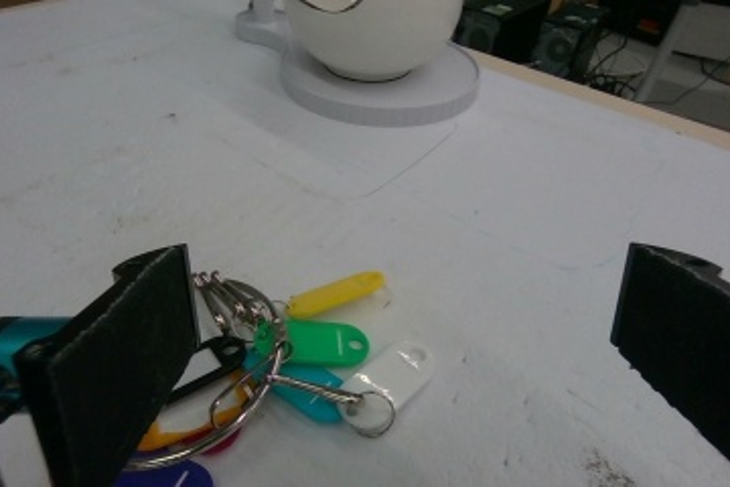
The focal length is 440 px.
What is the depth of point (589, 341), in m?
0.197
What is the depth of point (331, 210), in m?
0.253
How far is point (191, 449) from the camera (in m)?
0.147
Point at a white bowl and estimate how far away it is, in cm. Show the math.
Position in the image: (374, 41)
Edges: (301, 40), (445, 40)
Size in pixels = 445 - 301 = 144 px
True size: about 10.5 cm
Distance from the camera = focal length * true size / size in pixels = 440 * 10.5 / 144 = 32.1 cm
